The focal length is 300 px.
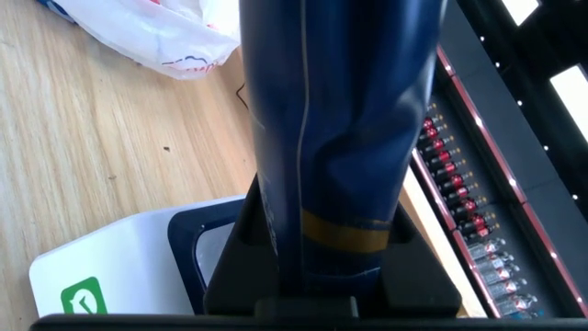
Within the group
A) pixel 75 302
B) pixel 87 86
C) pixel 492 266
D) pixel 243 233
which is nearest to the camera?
pixel 243 233

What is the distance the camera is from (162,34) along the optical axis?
216 millimetres

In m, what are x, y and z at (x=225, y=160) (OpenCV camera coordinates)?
(-0.076, -0.006, 0.337)

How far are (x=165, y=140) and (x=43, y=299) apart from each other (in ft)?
0.52

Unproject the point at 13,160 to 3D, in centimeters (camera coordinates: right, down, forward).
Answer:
(-13.4, -0.2, 14.4)

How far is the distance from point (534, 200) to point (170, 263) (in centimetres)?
204.0

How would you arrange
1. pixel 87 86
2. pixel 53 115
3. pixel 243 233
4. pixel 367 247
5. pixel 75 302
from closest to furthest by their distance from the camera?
pixel 367 247 < pixel 243 233 < pixel 75 302 < pixel 53 115 < pixel 87 86

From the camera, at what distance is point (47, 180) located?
0.502 feet

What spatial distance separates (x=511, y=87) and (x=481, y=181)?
71.0 centimetres

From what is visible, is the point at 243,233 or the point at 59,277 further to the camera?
the point at 59,277

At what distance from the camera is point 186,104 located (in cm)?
31.1

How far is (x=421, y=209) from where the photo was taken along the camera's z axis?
39.2 centimetres

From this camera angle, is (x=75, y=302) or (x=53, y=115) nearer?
(x=75, y=302)

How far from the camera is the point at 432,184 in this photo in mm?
1715

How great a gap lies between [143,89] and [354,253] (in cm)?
25.6

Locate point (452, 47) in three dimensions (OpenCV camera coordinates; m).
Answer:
(0.955, -0.709, 1.798)

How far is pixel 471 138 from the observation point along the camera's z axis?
5.675 ft

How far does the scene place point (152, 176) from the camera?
22.3 cm

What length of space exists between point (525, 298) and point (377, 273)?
203.4 cm

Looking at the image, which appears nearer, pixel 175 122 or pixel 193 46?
pixel 193 46

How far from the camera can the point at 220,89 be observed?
0.41 meters

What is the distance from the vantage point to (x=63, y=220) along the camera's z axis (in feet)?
0.50

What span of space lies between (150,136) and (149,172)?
0.03 m
